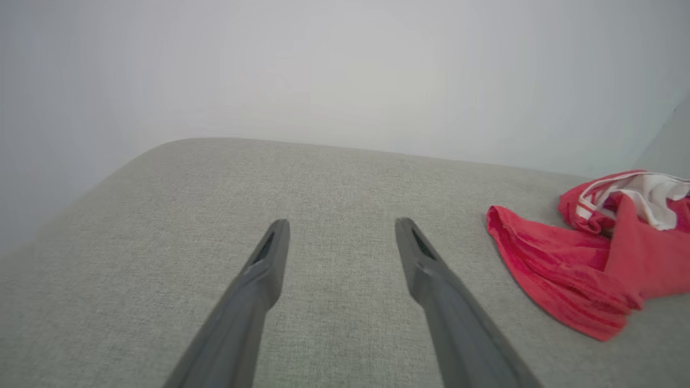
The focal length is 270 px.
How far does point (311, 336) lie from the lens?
0.593ft

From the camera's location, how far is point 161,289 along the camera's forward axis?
0.660ft

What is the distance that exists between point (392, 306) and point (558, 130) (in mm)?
614

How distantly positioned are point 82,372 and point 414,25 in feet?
1.936

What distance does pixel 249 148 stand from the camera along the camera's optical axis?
41.7 centimetres

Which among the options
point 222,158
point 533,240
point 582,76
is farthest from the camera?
point 582,76

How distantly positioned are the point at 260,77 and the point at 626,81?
74.6cm

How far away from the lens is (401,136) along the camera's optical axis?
584 millimetres

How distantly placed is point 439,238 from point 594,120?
582 mm

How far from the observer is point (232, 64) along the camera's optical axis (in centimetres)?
50.4

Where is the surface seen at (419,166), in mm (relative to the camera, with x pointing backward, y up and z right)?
(-397, 28, 113)

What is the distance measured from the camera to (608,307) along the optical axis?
18.5cm

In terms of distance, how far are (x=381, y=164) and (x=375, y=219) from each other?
0.133m

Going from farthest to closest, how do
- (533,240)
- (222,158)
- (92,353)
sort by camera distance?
(222,158)
(533,240)
(92,353)

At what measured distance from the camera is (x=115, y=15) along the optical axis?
0.453 meters

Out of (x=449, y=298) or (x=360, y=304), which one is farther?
(x=360, y=304)

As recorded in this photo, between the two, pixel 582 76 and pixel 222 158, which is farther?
pixel 582 76

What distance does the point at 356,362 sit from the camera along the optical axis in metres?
0.170

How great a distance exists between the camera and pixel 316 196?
306 mm

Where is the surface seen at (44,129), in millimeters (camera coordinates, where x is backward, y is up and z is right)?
(-565, 126, -666)

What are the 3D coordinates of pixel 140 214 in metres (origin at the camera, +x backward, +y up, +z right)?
(-0.273, -0.030, -0.210)

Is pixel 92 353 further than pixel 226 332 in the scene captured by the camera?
Yes

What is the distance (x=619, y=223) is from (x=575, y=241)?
3.8 cm
